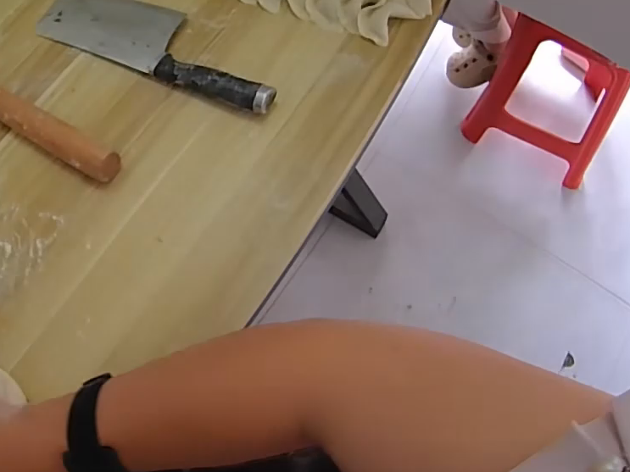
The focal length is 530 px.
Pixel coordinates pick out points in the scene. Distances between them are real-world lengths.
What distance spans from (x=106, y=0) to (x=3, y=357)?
0.381m

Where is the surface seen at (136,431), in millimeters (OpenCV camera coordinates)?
(-92, 112, 265)

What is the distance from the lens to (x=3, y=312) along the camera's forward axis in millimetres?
379

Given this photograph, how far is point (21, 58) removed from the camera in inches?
18.46

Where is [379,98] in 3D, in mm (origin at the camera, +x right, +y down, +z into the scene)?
(61, -121, 460)

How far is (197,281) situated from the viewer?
0.392 meters

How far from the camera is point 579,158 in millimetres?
1097

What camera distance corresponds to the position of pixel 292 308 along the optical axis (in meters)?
1.099

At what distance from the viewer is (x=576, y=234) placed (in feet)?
3.863

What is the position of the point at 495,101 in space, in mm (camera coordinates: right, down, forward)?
(422, -284, 1111)

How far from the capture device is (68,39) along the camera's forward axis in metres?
0.475

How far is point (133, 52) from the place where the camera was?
46.2 cm

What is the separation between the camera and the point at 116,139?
1.425ft
